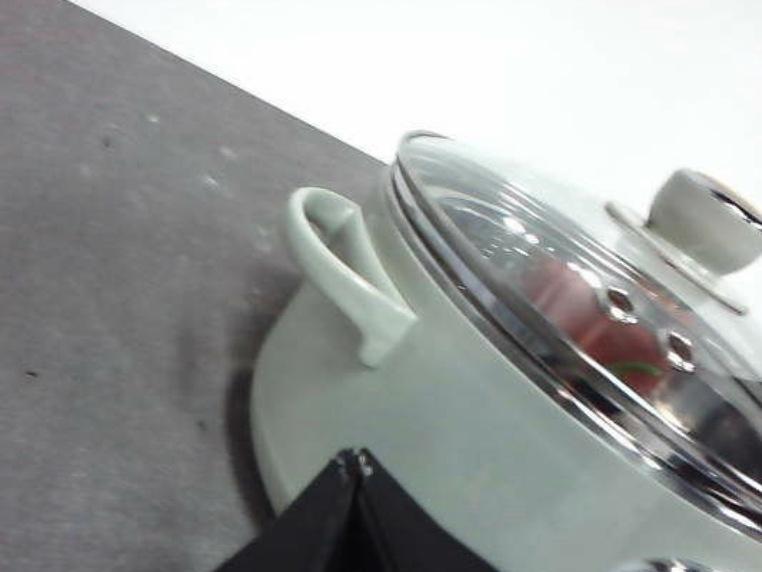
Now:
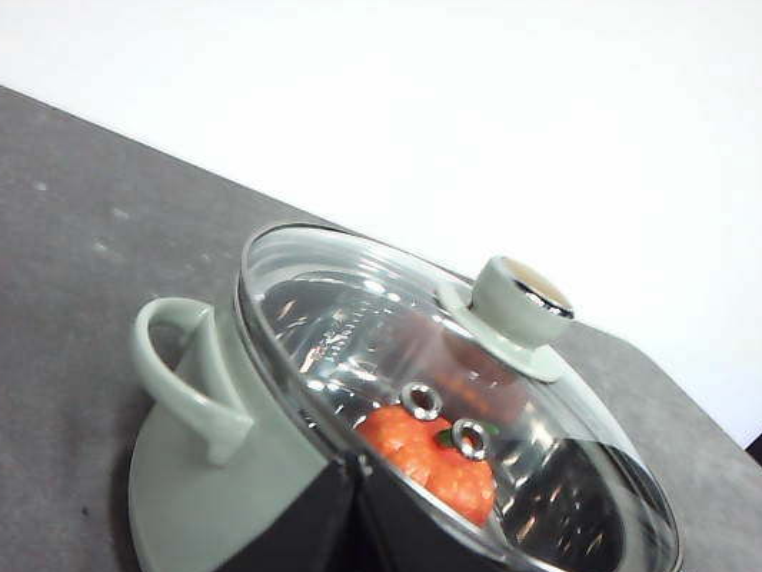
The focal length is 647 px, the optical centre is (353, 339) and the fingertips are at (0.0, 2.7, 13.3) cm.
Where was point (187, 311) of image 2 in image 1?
[336, 206]
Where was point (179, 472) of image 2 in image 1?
[319, 376]
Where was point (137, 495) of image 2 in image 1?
[265, 404]
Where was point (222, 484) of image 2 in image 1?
[372, 388]
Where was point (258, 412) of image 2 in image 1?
[420, 306]
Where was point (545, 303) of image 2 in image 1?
[747, 217]
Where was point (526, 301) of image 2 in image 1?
[725, 212]
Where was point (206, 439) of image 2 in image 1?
[362, 331]
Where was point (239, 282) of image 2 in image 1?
[393, 169]
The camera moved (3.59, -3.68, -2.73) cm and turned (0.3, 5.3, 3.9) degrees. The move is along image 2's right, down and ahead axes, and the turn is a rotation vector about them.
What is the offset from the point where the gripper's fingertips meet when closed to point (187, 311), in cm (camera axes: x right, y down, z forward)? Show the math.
Match in image 1: (336, 206)
Lens distortion: small
Without the rotation = (336, 206) rotated by (-0.3, -5.3, -3.9) degrees = (267, 212)
Disparity in y = 212 − 311 = -99 px
Pixels from centre = 212 − 339 = -127 px
Depth = (focal length × move down − pixels from centre × move ahead) / disparity = (647 × (-3.68) − (-127) × (-2.73)) / (-99) = (-2380.96 − 346.71) / (-99) = -2727.67 / (-99) = 27.6 cm
Right of the camera = (x − centre x) × depth / focal length = (187 − 353) × 27.6 / 647 = -7.1 cm
Down from the camera = (y − centre y) × depth / focal length = (311 − 339) × 27.6 / 647 = -1.2 cm
From the fingertips = (right, down, depth) − fingertips = (-7.1, -1.2, 27.6) − (0.0, 2.7, 13.3) = (-7.1, -3.9, 14.3) cm
Would closing now pinch that exact spot? no
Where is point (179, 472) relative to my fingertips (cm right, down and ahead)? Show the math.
Match in image 1: (319, 376)
Lens distortion: small
Without the rotation = (319, 376) rotated by (-0.3, -5.3, -3.9) degrees = (261, 384)
Disparity in y = 384 − 472 = -88 px
Pixels from centre = 384 − 339 = 45 px
Depth = (focal length × move down − pixels from centre × move ahead) / disparity = (647 × (-3.68) − 45 × (-2.73)) / (-88) = (-2380.96 − (-122.85)) / (-88) = -2258.11 / (-88) = 25.7 cm
Right of the camera = (x − centre x) × depth / focal length = (179 − 353) × 25.7 / 647 = -6.9 cm
Down from the camera = (y − centre y) × depth / focal length = (472 − 339) × 25.7 / 647 = 5.3 cm
From the fingertips = (right, down, depth) − fingertips = (-6.9, 5.3, 25.7) − (0.0, 2.7, 13.3) = (-6.9, 2.6, 12.4) cm
Would closing now pinch that exact spot? no
